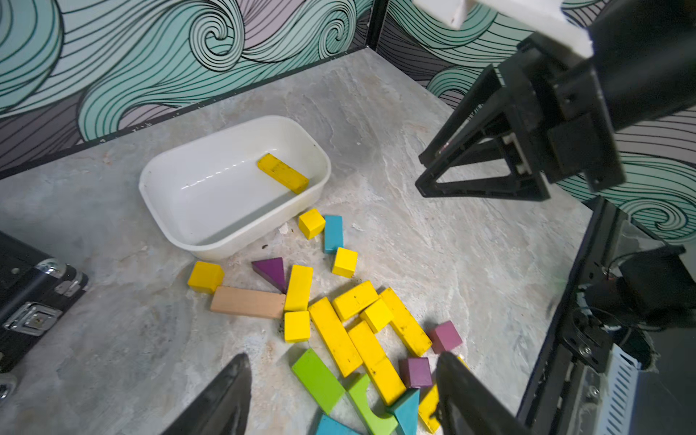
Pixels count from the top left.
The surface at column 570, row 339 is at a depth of 14.7 inches.
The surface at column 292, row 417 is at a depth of 10.9 inches.
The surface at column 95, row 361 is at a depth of 10.6 inches.
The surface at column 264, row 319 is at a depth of 12.6 inches.
